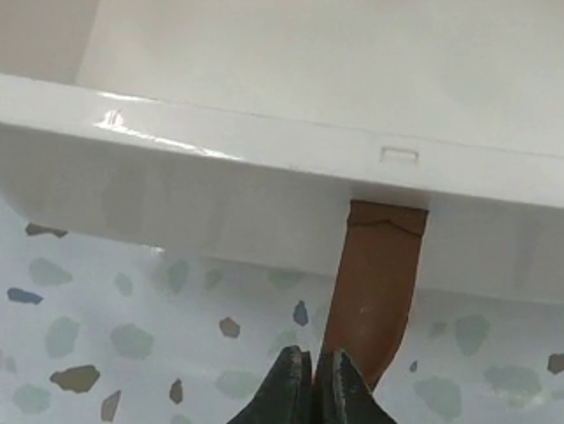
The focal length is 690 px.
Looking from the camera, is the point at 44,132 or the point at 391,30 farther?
the point at 391,30

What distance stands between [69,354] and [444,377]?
16.3 cm

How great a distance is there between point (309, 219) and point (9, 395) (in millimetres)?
179

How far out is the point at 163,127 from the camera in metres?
0.168

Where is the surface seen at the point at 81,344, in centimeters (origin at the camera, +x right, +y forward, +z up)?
(-8.7, 30.1, -5.8)

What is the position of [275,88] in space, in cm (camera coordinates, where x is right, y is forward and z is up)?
(-0.2, 25.8, 4.5)

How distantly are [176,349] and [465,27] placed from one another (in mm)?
177

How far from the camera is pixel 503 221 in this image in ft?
0.548

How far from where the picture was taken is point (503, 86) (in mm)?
253

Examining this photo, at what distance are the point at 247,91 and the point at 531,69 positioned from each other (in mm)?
105

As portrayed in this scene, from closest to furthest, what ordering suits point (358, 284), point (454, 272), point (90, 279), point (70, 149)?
point (358, 284), point (70, 149), point (454, 272), point (90, 279)

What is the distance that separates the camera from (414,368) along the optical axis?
291mm

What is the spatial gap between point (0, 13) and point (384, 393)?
0.199m

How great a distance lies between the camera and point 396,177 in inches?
6.27

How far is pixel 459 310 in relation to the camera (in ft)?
0.990

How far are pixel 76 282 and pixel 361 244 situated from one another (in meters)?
0.189

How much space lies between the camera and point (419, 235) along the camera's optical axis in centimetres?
16.4

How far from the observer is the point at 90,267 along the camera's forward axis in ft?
1.038

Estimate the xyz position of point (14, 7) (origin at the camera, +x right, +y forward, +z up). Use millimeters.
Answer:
(-78, 213, 59)

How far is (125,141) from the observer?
0.552ft

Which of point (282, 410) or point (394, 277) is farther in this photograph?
point (394, 277)

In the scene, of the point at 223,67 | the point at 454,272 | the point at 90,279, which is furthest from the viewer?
the point at 90,279

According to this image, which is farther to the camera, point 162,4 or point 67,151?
point 162,4
